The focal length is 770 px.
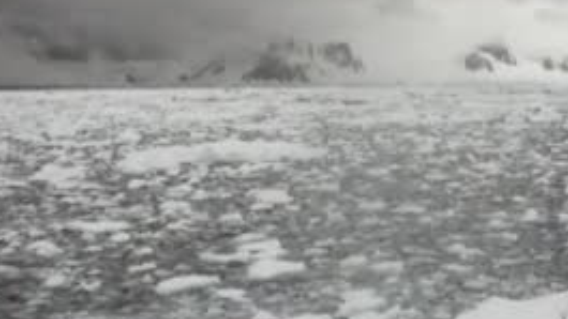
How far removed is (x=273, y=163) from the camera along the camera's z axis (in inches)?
358

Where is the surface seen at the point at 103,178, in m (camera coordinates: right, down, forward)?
(-1.79, 0.21, 8.18)

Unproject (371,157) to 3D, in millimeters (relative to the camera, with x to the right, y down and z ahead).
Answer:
(1115, -26, 9724)

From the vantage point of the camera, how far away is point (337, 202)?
6.41 m

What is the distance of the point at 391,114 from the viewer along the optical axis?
65.5 feet

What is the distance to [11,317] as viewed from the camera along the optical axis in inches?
143

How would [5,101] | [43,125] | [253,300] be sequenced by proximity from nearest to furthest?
[253,300], [43,125], [5,101]

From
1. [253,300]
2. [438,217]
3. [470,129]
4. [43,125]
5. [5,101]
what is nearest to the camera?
[253,300]

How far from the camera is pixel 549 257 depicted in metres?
4.23

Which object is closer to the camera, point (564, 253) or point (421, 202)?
point (564, 253)

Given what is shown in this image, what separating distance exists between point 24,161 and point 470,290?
761 centimetres

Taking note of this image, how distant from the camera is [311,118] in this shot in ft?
60.5

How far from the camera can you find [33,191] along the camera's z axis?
292 inches

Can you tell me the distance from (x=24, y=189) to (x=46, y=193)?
0.41 metres

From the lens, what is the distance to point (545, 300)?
3.28 meters

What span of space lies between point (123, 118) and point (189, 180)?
451 inches

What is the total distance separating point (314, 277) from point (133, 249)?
1.36 meters

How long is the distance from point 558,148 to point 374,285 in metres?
7.33

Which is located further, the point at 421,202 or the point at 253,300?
the point at 421,202

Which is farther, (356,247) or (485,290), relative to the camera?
(356,247)

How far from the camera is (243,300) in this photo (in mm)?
3708

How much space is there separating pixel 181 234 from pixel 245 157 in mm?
4235

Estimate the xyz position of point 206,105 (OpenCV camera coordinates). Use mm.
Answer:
(-2483, -1753, 26504)
